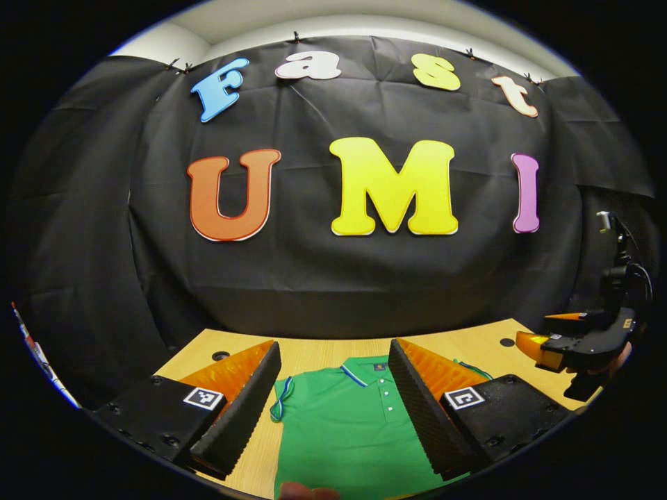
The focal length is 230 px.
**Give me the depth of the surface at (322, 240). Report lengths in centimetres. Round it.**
54

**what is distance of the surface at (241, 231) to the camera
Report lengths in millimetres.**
549

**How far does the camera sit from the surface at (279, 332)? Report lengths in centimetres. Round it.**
60

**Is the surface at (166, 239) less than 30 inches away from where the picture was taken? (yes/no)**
Yes.

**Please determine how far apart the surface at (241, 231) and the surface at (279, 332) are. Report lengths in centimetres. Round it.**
34

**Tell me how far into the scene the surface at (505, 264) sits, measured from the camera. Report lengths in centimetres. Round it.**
51

